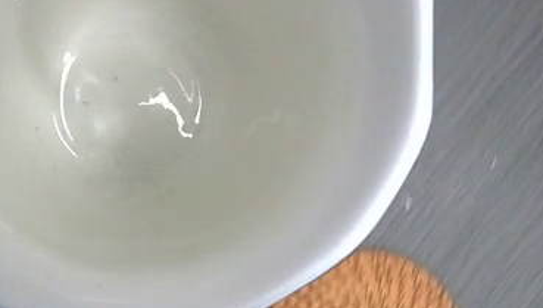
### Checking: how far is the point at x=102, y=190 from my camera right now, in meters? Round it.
0.11 meters

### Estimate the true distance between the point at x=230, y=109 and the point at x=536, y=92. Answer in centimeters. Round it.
29 centimeters

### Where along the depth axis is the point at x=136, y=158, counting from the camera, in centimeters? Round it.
11 centimeters

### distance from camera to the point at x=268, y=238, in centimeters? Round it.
9 centimeters

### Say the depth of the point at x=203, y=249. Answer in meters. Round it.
0.09 meters

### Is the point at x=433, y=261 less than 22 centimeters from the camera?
no

